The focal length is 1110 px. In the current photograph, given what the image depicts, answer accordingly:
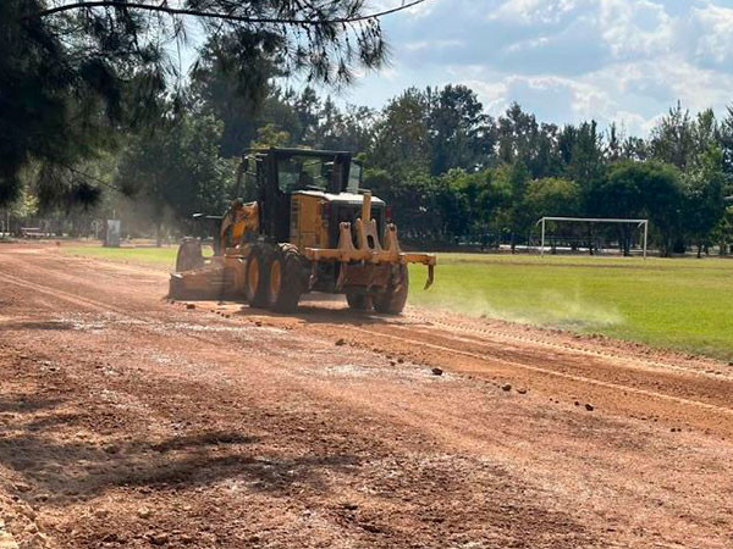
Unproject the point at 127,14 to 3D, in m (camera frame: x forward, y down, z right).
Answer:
(11.94, -2.81, -2.57)

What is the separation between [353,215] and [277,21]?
11.0m

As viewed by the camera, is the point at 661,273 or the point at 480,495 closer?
the point at 480,495

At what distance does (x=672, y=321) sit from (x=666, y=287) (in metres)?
13.9

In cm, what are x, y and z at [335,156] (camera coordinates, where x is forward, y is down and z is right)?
(2454, -261, -69)

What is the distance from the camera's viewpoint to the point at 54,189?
12833 millimetres

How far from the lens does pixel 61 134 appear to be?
11.4m

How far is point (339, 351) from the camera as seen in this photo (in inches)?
616

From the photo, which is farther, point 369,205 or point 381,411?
point 369,205

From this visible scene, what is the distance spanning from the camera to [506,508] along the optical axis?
7.21m

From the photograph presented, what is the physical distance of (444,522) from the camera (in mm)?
6865

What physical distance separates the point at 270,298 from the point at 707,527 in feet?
54.2

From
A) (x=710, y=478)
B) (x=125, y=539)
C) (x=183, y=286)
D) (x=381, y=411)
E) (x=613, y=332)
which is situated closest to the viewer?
(x=125, y=539)

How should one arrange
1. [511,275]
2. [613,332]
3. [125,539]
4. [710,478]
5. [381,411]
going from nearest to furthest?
[125,539] → [710,478] → [381,411] → [613,332] → [511,275]

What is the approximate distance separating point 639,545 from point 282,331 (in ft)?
40.5

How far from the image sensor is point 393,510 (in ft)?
23.4

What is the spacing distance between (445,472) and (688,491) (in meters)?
1.73

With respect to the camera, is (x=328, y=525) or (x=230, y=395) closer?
(x=328, y=525)

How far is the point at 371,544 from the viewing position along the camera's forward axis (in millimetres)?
6445

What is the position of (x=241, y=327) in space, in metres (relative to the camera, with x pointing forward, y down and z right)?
(18.70, 0.90, -2.11)

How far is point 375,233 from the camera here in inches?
885

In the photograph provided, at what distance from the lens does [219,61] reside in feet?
40.5

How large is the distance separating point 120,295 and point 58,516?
63.6ft
